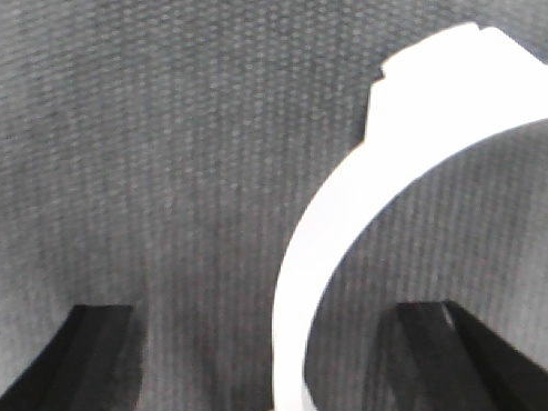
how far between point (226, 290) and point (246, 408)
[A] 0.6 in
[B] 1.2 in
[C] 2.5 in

[B]

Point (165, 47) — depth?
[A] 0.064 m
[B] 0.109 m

[B]

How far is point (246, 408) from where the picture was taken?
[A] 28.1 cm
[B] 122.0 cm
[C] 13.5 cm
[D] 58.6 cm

[C]

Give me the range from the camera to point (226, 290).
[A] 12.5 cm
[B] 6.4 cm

[A]

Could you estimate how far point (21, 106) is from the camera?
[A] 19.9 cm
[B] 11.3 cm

[B]

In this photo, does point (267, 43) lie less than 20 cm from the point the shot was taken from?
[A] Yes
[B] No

[A]

